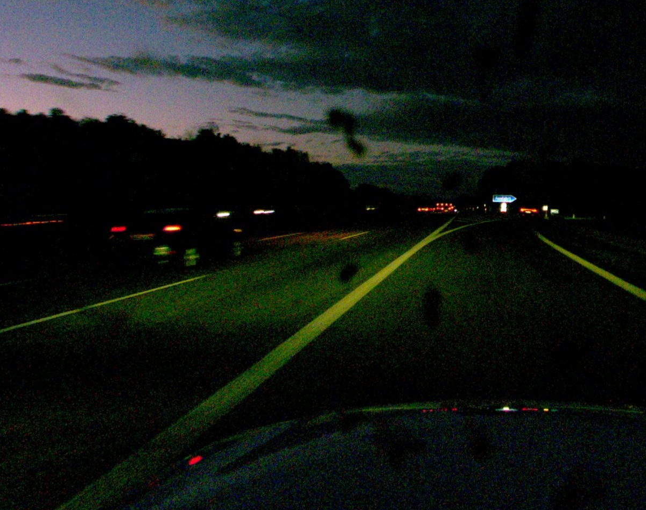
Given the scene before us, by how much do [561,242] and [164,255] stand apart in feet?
43.8

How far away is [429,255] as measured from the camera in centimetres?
1495

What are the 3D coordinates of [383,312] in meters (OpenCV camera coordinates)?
(0.86, 0.79, 7.39)

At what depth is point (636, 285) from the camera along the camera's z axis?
850 centimetres

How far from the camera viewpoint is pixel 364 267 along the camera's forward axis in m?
12.7

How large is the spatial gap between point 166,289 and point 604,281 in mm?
8186

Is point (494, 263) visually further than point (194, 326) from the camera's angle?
Yes

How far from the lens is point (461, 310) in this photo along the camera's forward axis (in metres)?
7.17

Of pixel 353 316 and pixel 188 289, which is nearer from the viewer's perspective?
pixel 353 316

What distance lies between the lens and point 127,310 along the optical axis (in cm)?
880

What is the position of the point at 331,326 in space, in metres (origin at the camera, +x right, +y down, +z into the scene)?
(0.16, 0.87, 6.75)

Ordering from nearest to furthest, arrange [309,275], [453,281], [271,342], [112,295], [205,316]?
[271,342], [205,316], [453,281], [112,295], [309,275]

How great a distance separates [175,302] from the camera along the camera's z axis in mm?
9442

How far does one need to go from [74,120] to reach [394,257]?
8849cm

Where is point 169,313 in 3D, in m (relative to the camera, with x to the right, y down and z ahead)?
(-2.00, 0.78, 8.31)

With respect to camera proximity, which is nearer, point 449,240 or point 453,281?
point 453,281

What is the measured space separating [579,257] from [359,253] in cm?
652

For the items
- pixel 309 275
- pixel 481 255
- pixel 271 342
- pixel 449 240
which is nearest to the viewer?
pixel 271 342

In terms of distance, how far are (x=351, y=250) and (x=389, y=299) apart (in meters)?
9.09

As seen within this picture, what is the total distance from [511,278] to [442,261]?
3.32 metres

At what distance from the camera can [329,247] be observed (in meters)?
18.9

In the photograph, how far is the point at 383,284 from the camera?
9.90 m

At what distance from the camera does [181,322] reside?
7.62m
